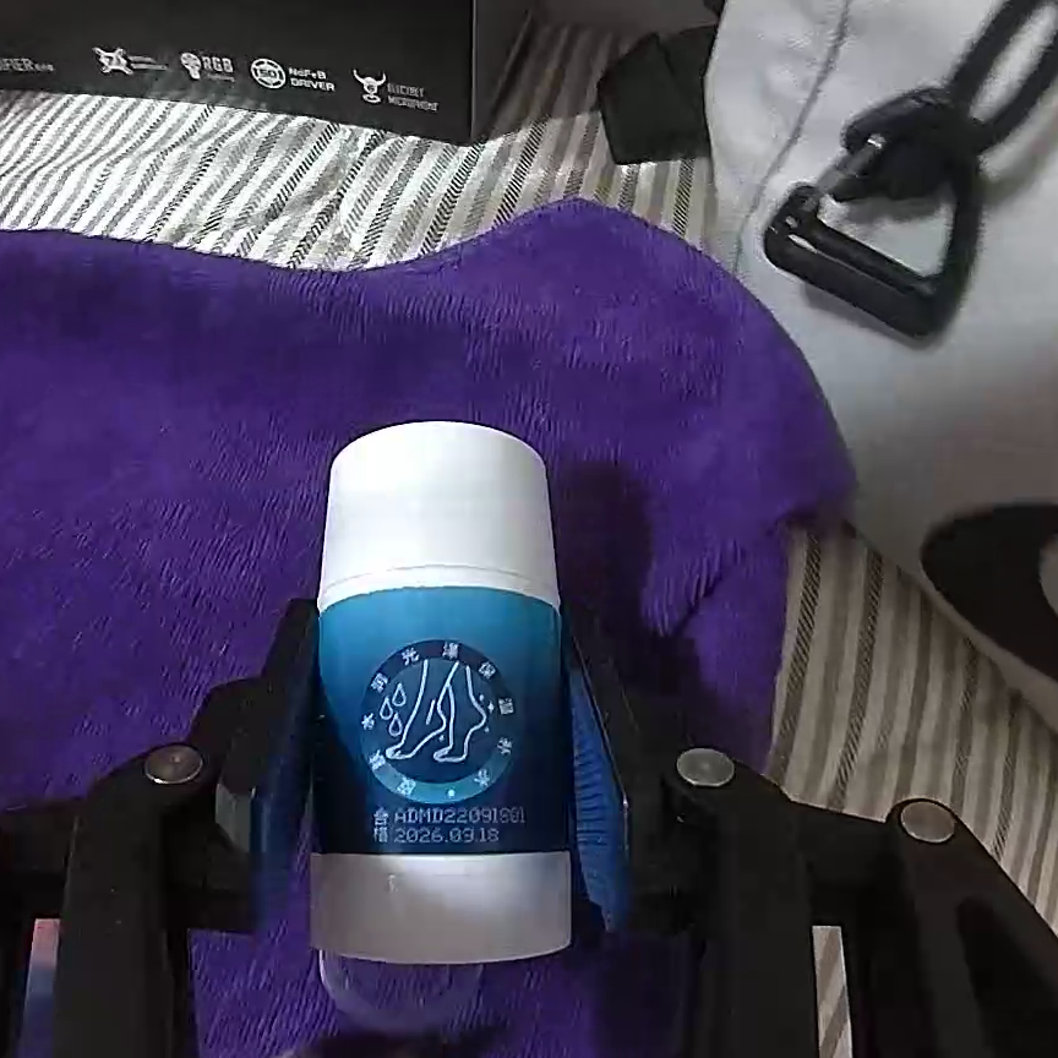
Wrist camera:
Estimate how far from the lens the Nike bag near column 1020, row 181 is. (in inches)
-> 3 in
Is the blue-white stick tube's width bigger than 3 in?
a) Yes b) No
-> b) No
